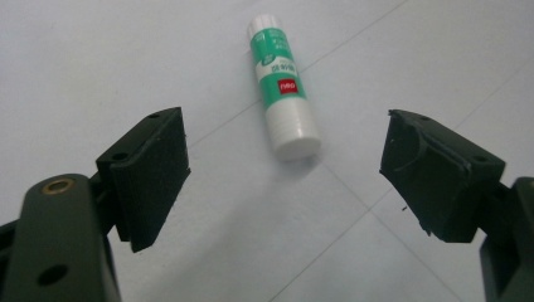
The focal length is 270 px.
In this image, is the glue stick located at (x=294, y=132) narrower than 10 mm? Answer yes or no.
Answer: No
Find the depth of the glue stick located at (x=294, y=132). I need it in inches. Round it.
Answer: About 5 in from the camera.
